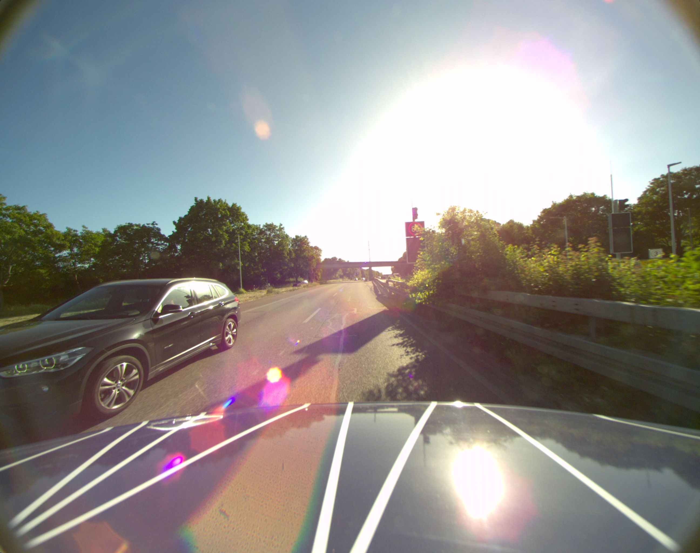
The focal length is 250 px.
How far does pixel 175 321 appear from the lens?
3.76 metres

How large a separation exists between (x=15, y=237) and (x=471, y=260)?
45.5 meters

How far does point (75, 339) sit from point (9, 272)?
1838 inches

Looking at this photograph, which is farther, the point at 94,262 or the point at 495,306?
the point at 94,262

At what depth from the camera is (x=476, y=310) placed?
219 inches

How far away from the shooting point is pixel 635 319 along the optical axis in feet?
10.1

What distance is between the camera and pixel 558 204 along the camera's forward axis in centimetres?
5414

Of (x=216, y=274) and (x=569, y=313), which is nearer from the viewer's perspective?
(x=569, y=313)

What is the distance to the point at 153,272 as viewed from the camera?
40286mm

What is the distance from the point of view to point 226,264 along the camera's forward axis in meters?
44.3

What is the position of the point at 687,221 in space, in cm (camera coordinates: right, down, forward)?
(6066, -1034, 4440)

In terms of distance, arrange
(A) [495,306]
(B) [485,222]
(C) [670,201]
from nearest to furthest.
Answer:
(A) [495,306], (B) [485,222], (C) [670,201]

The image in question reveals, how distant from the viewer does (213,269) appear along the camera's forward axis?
44.5 meters

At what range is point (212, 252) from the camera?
137 ft

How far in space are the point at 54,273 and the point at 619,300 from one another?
53249 mm

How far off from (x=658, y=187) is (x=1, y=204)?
9677cm

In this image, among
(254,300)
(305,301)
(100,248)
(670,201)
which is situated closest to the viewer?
(305,301)

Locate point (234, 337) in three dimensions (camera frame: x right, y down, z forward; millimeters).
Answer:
(-2739, 1371, 5756)

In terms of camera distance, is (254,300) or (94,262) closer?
(254,300)

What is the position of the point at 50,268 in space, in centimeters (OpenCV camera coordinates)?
(-4052, -143, 3306)

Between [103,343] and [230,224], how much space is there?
140ft

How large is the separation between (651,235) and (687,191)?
1252 cm

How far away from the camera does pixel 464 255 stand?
252 inches
